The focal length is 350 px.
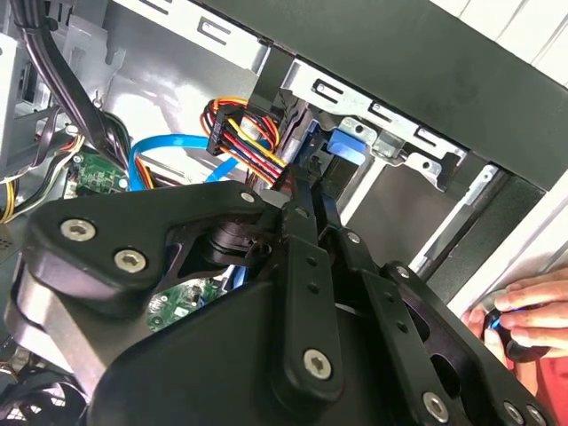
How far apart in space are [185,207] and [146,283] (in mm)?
30

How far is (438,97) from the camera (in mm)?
133

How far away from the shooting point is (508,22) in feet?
0.920

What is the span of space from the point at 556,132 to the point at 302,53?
0.105 m

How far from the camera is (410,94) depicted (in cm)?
13.3

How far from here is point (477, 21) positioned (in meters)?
0.280

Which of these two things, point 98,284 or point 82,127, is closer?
point 98,284

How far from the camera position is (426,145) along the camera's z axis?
0.476 feet

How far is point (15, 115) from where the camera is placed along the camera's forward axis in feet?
0.690

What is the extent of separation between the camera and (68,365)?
0.215ft

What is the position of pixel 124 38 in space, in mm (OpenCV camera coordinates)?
(-125, -137, 277)

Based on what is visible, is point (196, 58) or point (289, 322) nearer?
point (289, 322)

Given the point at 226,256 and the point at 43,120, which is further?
the point at 43,120

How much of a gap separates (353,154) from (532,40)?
9.70 inches

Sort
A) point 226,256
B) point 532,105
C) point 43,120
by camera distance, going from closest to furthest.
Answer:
point 226,256 < point 532,105 < point 43,120

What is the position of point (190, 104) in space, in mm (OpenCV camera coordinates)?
(-78, -91, 300)

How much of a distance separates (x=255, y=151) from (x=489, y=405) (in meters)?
0.121

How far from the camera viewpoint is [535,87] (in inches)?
5.15

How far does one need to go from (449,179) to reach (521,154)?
0.028 meters

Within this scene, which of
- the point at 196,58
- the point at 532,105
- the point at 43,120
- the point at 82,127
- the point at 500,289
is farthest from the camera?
the point at 500,289

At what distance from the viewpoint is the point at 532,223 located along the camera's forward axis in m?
0.354

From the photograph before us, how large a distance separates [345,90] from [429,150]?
0.044 meters

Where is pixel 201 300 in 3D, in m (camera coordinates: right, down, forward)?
(-0.084, 0.093, 0.367)
